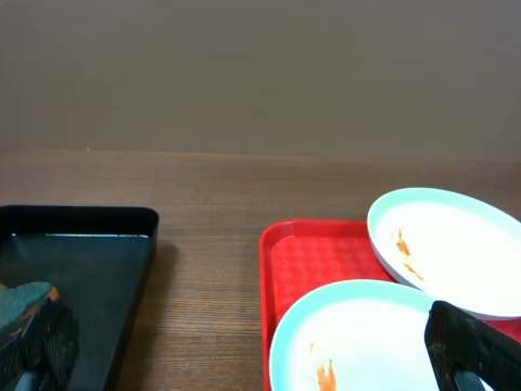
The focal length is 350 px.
The large red rectangular plastic tray at x=317, y=253 and the pale mint-white round plate at x=457, y=250 differ in distance from the gripper's fingertips, and the closer object is the large red rectangular plastic tray.
The correct sideways move for the gripper to line up with the black tray at x=80, y=248 is to the left.
